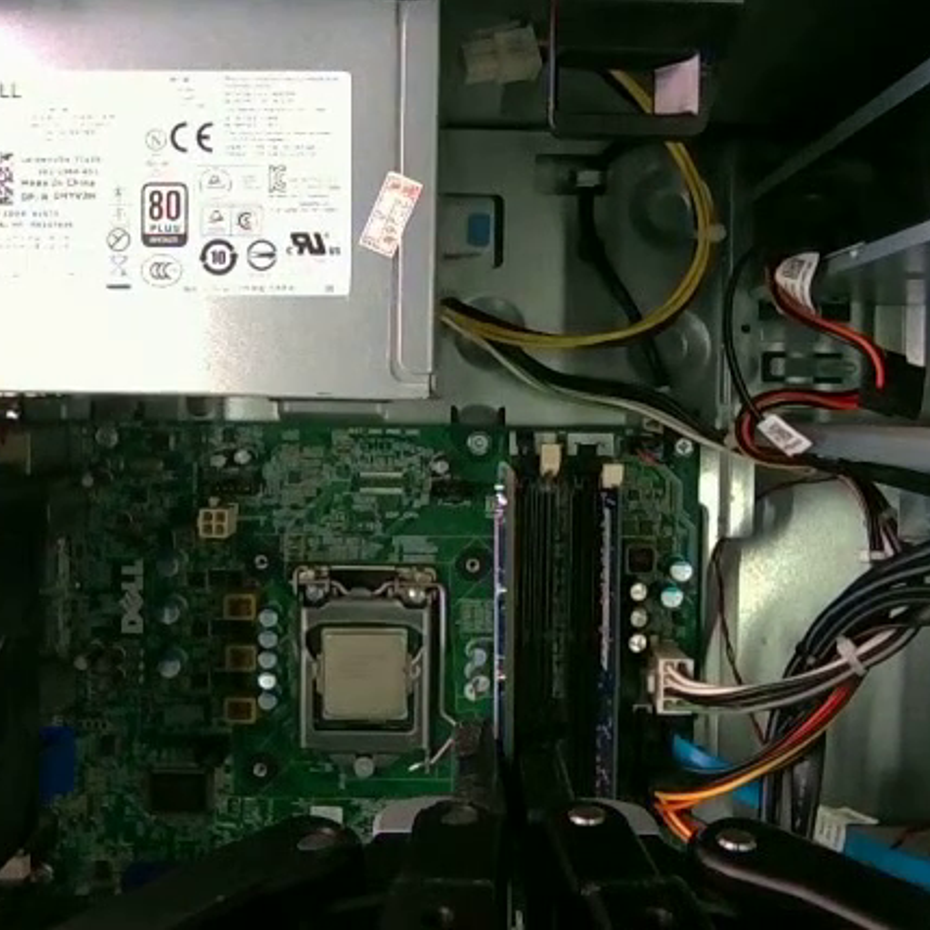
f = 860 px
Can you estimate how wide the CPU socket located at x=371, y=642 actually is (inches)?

1.8 in

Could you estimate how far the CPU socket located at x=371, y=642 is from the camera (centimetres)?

30.0 cm

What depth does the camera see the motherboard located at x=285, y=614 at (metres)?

0.304 m

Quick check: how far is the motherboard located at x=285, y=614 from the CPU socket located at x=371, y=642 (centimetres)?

3.3 cm

